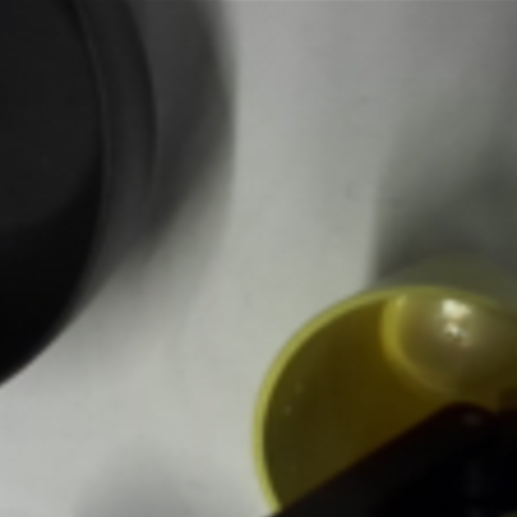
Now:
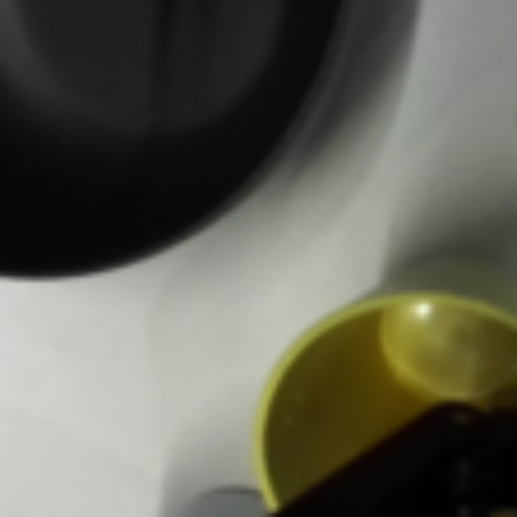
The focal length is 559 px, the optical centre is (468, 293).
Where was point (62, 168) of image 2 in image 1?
out of view
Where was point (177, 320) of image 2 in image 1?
[60, 394]
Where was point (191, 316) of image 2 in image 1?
[73, 389]
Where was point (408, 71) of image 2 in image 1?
[239, 151]
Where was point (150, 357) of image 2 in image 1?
[41, 428]
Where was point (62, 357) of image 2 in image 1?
out of view
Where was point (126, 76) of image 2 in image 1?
out of view
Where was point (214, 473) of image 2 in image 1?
out of view
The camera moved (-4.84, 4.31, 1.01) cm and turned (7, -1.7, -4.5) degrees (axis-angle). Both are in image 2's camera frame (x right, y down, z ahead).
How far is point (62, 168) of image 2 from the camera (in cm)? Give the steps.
In image 1: out of view, so can't triangulate
Estimated depth ≈ 18.3 cm
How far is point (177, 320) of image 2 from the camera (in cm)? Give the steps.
In image 1: (60, 394)
Lens distortion: small
Corrected for the turn = (60, 394) rotated by (-7, 1.7, 4.5) degrees = (65, 431)
Disparity in x = 65 - 177 = -112 px
Pixels from centre = 65 - 468 = -403 px
Depth = (focal length × move right - pixels from centre × move ahead) / disparity = (559 × (-4.84) - (-403) × 1.01) / (-112) = (-2705.56 - (-407.03)) / (-112) = -2298.53 / (-112) = 20.5 cm
